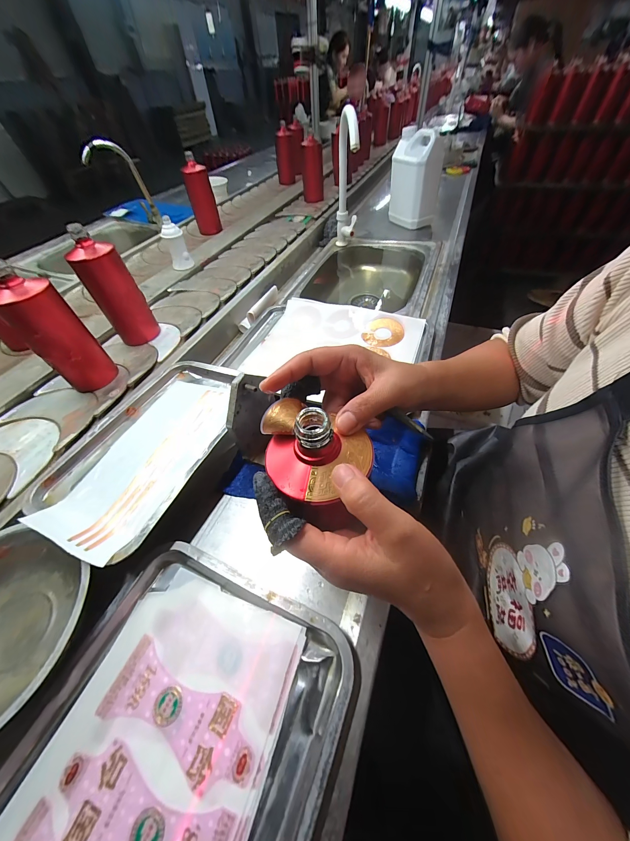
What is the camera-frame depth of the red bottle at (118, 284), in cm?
57.1
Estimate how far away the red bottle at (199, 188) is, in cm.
99.8
